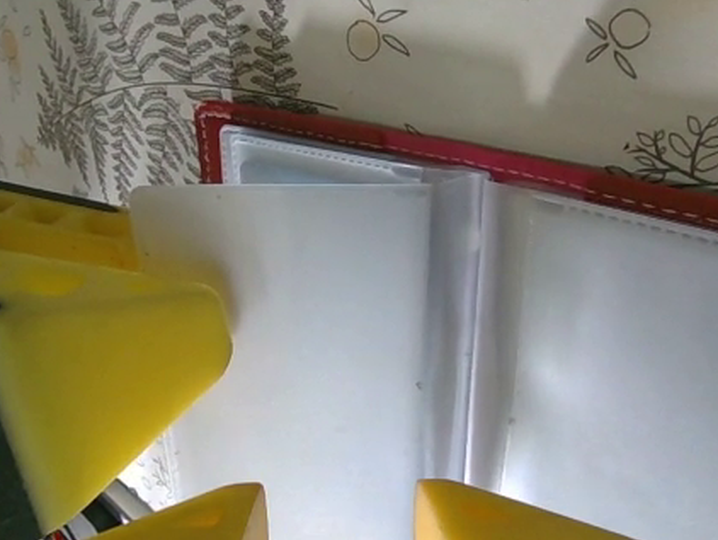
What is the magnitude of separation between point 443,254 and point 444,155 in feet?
0.062

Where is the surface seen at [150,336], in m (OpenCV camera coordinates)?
(-0.032, 0.010, 0.103)

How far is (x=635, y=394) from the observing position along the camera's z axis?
0.352ft

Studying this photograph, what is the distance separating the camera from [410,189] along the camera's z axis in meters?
0.110

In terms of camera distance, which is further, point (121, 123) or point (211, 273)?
point (121, 123)

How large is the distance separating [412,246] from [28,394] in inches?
2.47

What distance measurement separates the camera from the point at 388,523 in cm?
13.2

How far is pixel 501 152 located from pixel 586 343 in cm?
3.5

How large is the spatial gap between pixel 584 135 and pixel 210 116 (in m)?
0.100

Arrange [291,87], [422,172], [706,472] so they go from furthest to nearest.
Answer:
1. [291,87]
2. [422,172]
3. [706,472]

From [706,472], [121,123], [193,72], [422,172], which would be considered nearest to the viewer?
[706,472]

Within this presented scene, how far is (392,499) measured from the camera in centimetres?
12.9

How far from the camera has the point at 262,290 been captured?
0.375 ft

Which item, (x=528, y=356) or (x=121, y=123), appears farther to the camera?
(x=121, y=123)

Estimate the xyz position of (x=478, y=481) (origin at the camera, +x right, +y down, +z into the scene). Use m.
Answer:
(0.024, 0.043, 0.137)

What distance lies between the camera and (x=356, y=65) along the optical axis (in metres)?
0.134

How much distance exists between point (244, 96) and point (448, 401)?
8.7 cm

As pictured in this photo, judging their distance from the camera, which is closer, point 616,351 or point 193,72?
point 616,351

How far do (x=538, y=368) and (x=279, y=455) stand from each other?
0.050 meters

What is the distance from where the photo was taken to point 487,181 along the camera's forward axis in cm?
11.8

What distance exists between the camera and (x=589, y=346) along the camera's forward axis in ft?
0.362

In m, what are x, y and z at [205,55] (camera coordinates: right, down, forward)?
(-0.039, -0.054, 0.166)

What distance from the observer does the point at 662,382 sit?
10.4 cm
